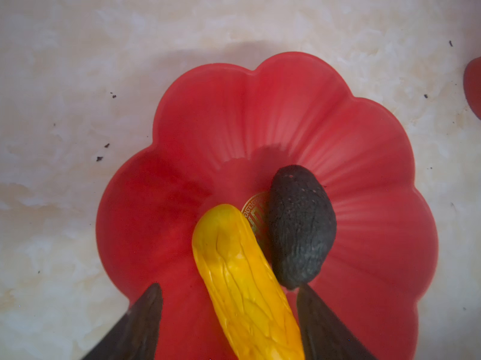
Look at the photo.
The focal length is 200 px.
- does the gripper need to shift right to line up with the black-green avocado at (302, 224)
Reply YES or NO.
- YES
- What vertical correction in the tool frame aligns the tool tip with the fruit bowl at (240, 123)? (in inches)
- up by 2 in
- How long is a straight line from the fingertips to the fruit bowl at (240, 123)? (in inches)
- approx. 5 in
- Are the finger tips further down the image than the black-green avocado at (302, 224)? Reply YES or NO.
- YES
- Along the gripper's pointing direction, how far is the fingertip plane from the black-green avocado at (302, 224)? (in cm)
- approx. 6 cm
